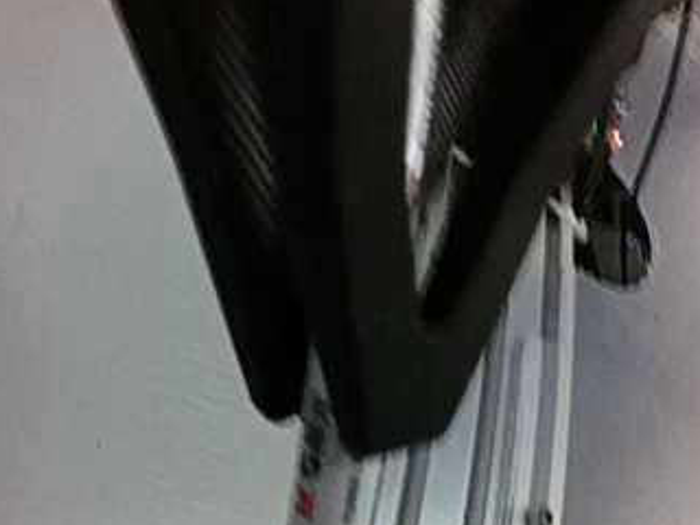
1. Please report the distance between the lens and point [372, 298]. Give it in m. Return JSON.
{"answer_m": 0.071}
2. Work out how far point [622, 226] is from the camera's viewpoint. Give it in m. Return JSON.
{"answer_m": 0.412}
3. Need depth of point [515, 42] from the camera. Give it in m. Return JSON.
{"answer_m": 0.084}
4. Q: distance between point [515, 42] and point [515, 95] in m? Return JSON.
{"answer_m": 0.007}
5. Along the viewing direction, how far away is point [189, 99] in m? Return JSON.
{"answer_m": 0.075}
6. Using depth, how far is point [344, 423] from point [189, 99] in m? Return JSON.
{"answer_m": 0.038}
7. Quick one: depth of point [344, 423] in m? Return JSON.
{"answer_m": 0.078}
